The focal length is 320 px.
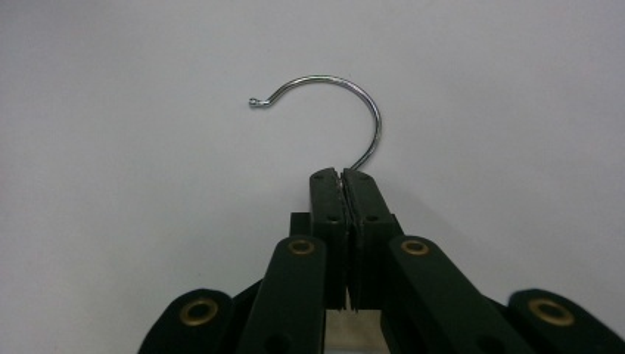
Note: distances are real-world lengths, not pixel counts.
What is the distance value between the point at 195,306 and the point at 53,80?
141 mm

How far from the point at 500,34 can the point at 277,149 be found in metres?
0.109

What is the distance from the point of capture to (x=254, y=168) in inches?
4.61

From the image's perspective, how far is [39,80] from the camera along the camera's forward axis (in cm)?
14.0

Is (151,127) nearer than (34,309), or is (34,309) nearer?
(34,309)

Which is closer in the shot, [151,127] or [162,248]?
[162,248]

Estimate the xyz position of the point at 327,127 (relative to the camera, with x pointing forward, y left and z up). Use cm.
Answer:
(12.3, -0.6, 1.9)

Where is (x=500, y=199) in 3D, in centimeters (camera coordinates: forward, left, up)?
(10.8, -6.4, -0.8)

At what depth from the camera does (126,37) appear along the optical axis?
0.149m

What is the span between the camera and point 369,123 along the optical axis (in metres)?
0.123

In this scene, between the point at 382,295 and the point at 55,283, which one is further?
the point at 55,283

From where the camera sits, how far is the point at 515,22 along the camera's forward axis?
0.462 ft

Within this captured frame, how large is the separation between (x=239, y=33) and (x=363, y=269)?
0.122 metres

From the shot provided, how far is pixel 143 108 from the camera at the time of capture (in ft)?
0.430

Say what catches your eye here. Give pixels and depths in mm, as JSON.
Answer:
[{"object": "hook", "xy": [378, 121], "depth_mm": 122}]

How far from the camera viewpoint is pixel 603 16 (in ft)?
0.457

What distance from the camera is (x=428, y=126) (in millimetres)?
121

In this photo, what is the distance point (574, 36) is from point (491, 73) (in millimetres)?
43
